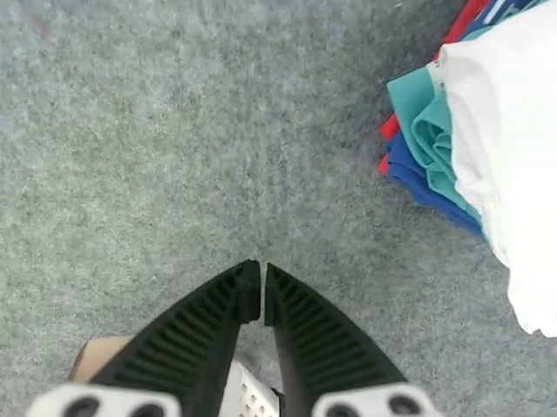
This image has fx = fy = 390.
So is the white shirt at column 513, row 148 further from the camera than 30 cm, would you say? Answer yes or no.
No.
Guess how far the teal shirt at column 431, row 118 is from the lens. A rough figure will do.
17 cm.
I need to know which of the point at column 77, row 21 and the point at column 361, row 379 is farther from the camera.
The point at column 77, row 21.
So how far away from us is the point at column 536, row 121 in this picture? A rough figure will do.
14 cm.
From where the camera stands, is the point at column 216, row 201 or the point at column 248, row 12 closer?
The point at column 248, row 12.
From the camera, how far is the point at column 87, row 149? A rough figure will do.
22 cm.
Find the depth of the point at column 140, row 168. A rough figure will do.
22 cm.
